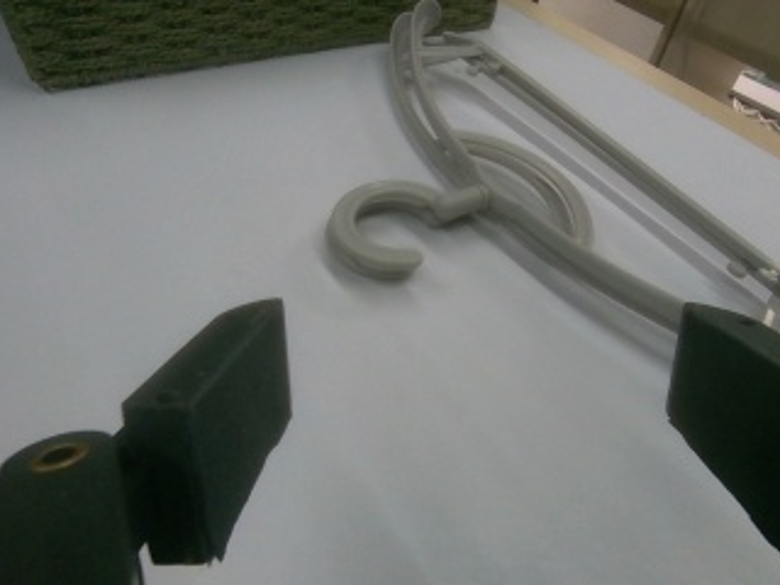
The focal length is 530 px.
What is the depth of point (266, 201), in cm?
28.6
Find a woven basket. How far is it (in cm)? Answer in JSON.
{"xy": [88, 42], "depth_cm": 32.8}
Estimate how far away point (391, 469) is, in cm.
19.1
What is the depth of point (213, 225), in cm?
26.8
